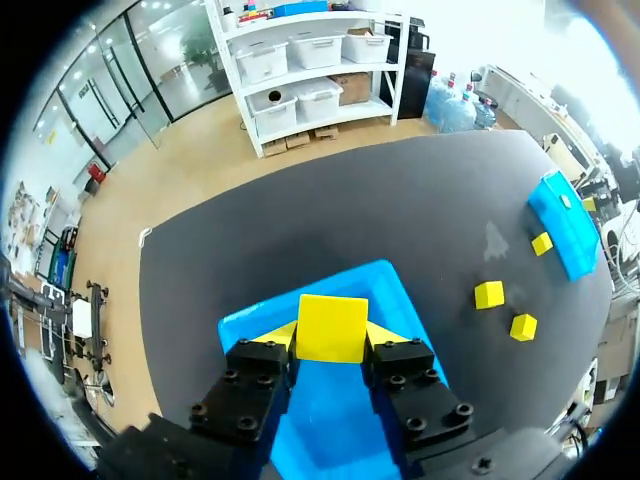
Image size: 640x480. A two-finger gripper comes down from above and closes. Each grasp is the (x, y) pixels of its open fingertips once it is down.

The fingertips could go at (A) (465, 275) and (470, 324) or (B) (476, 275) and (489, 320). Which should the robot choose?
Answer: B

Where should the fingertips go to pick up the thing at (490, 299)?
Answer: [[483, 279], [489, 316]]

